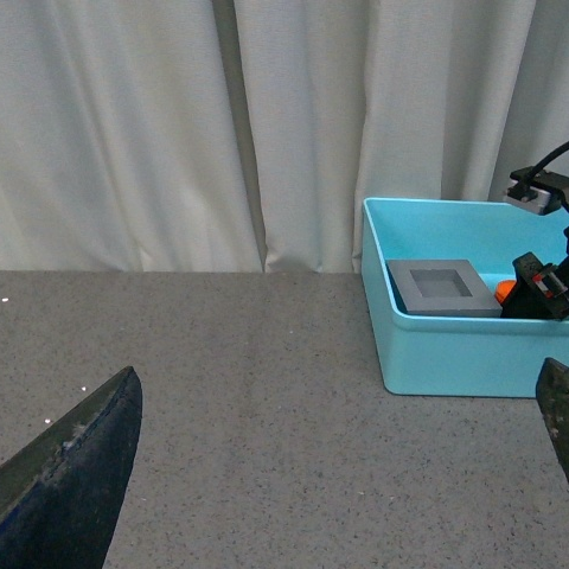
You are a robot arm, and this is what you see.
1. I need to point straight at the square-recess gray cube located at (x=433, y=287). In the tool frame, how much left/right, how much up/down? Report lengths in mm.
Aligning the claw with the square-recess gray cube located at (x=433, y=287) in the end effector's frame takes 136 mm right and 167 mm down.
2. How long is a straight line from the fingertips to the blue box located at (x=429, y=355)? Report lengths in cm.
approx 33.4 cm
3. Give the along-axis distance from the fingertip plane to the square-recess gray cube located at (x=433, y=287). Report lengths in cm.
Still 33.4 cm.
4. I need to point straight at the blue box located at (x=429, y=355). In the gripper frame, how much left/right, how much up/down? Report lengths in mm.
The sideways and vertical offset from the gripper's axis to the blue box located at (x=429, y=355) is 114 mm right and 188 mm down.
